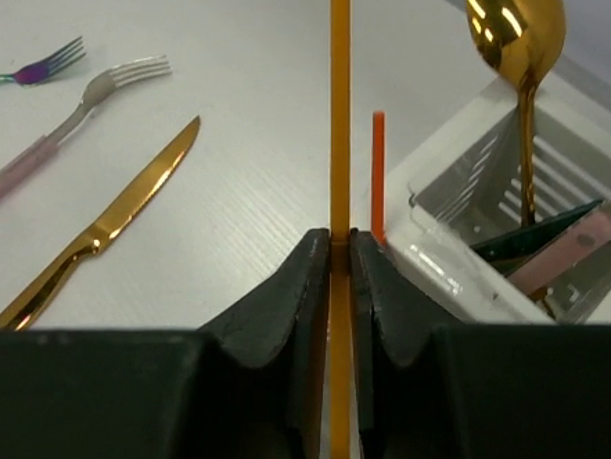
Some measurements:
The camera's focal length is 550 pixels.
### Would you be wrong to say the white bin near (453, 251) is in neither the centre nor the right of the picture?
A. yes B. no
A

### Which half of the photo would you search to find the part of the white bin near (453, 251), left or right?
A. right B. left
A

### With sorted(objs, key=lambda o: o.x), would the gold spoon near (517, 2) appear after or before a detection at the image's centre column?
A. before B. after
B

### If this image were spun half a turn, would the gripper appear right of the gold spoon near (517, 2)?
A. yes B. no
A

